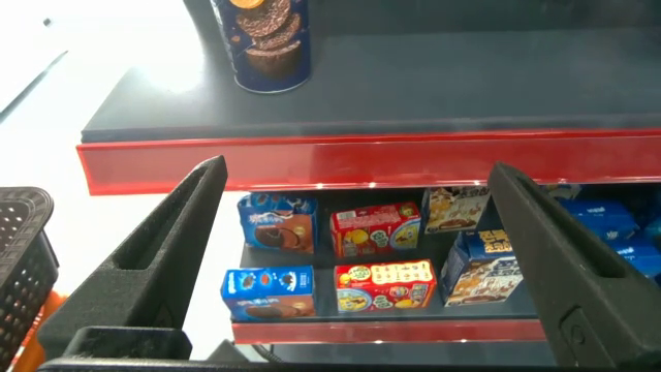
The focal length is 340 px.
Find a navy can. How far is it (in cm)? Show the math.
Location: (268, 41)
Edges: (226, 47), (309, 47)
Apparent size = 309 - 226 = 83 px
Physical size ≈ 6.1 cm
Depth = focal length · physical size / apparent size = 340 · 6.1 / 83 = 25.0 cm
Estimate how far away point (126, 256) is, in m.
0.08
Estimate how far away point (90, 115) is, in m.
0.25
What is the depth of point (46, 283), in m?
0.29
